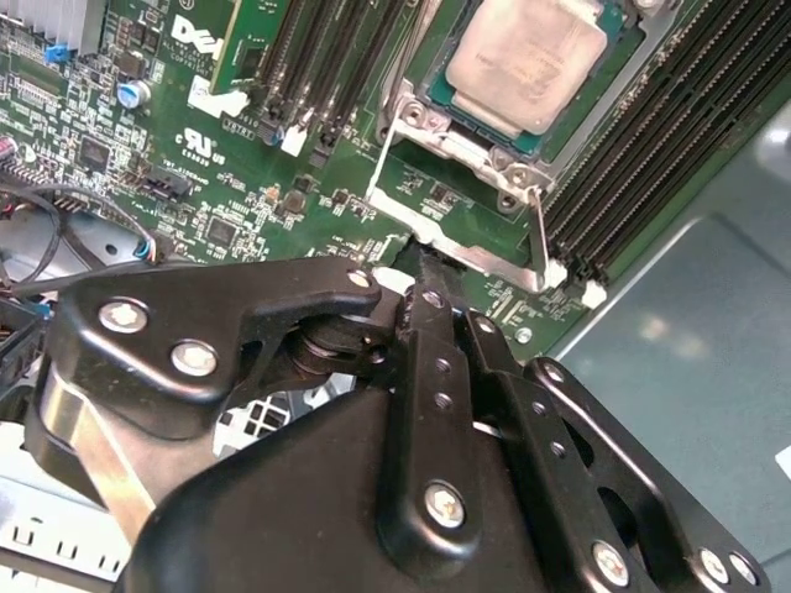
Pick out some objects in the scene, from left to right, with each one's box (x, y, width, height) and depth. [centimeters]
green motherboard: [0, 0, 791, 360]; 19.2 cm
black RAM slot: [260, 0, 48, 96]; 17.3 cm
black RAM slot: [282, 0, 58, 110]; 16.6 cm
black RAM slot: [305, 0, 65, 114]; 18.0 cm
black RAM slot: [310, 0, 98, 167]; 18.3 cm
black RAM slot: [546, 0, 203, 236]; 16.0 cm
black RAM slot: [549, 2, 206, 241]; 16.8 cm
black RAM slot: [557, 10, 225, 243]; 18.1 cm
black RAM slot: [569, 20, 222, 236]; 19.3 cm
black RAM slot: [592, 56, 199, 211]; 20.3 cm

